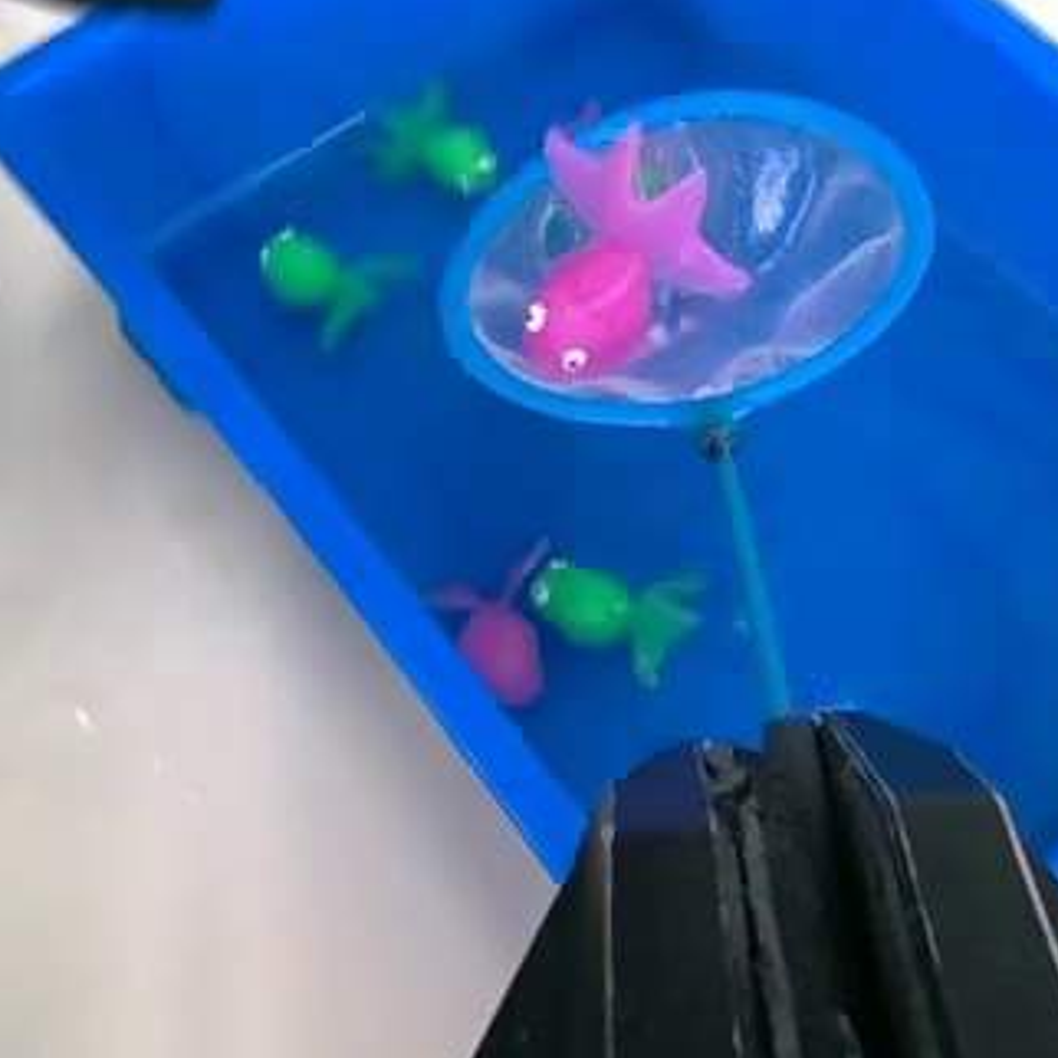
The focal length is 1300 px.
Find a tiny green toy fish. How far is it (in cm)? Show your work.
Position in the image: (303, 274)
Edges: (294, 232), (373, 311)
Span in the image = √((373 - 294)² + (311 - 232)²) = 112 px
Physical span ≈ 2.8 cm
Distance = focal length · physical span / span in the image = 1300 · 2.8 / 112 = 32.5 cm
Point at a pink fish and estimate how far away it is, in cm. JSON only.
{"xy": [589, 317], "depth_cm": 21.3}
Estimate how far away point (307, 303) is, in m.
0.337
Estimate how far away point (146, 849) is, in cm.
30.2
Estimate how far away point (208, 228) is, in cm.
34.3
